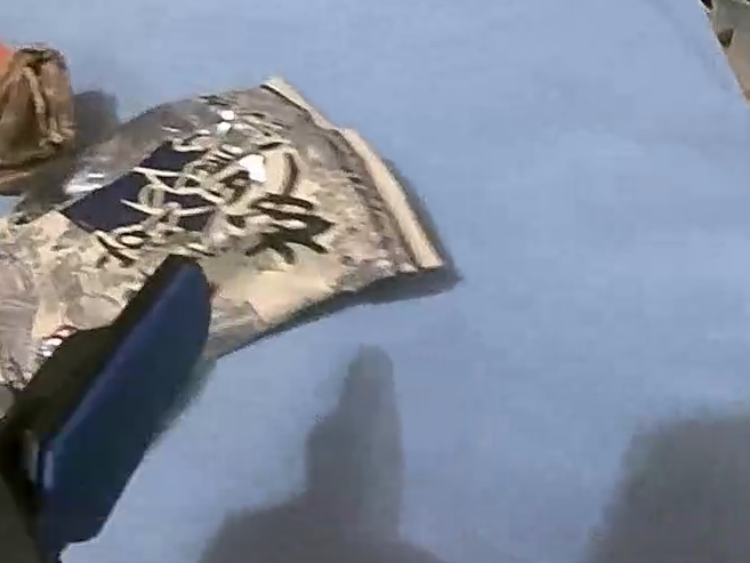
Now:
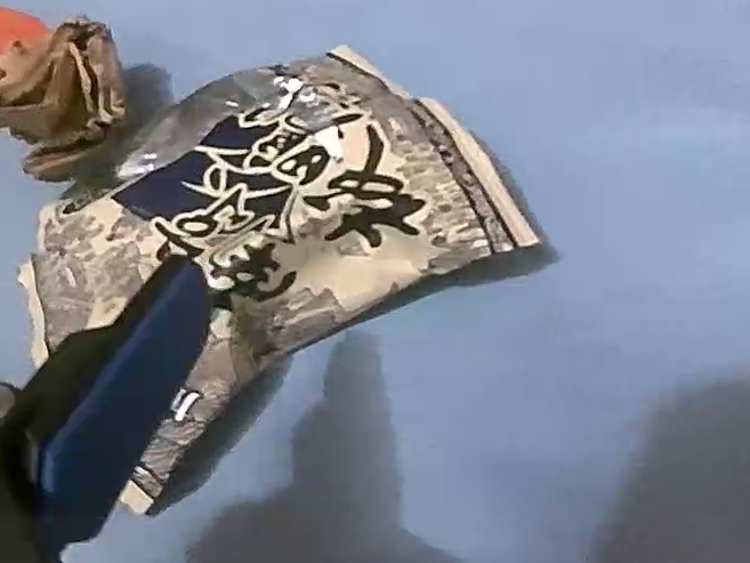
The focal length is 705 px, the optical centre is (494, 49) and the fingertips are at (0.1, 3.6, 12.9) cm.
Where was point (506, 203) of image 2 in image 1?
[411, 228]
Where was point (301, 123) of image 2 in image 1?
[231, 149]
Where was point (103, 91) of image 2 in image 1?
[55, 114]
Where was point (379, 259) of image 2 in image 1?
[293, 275]
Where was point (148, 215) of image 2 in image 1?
[91, 228]
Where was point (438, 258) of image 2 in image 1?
[346, 276]
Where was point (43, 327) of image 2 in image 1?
out of view
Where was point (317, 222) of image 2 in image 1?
[237, 239]
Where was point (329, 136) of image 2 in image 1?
[253, 161]
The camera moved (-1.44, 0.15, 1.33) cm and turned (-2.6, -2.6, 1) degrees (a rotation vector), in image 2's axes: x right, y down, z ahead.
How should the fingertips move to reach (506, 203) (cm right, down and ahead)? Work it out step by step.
Match in image 1: (411, 228)
Lens distortion: small
Corrected for the turn = (411, 228) rotated by (2.6, 2.6, -1) degrees = (447, 195)
Disparity in x = 447 - 506 = -59 px
Pixels from centre = 447 - 494 = -47 px
Depth = (focal length × move right - pixels from centre × move ahead) / disparity = (705 × (-1.44) - (-47) × 1.33) / (-59) = (-1015.2 - (-62.51)) / (-59) = -952.69 / (-59) = 16.1 cm
Right of the camera = (x - centre x) × depth / focal length = (506 - 494) × 16.1 / 705 = 0.3 cm
Down from the camera = (y - centre y) × depth / focal length = (203 - 49) × 16.1 / 705 = 3.5 cm
From the fingertips = (right, down, depth) - fingertips = (0.3, 3.5, 16.1) - (0.1, 3.6, 12.9) = (0.2, -0.1, 3.2) cm
Would closing now pinch that exact spot? no
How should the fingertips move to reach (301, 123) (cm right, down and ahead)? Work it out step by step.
Match in image 1: (231, 149)
Lens distortion: too large to triangulate
Depth ≈ 16.3 cm
Right of the camera ≈ -4.6 cm
Down from the camera ≈ 1.8 cm
From the fingertips = (right, down, depth) - fingertips = (-4.6, 1.8, 16.3) - (0.1, 3.6, 12.9) = (-4.7, -1.8, 3.4) cm
Would closing now pinch that exact spot? no
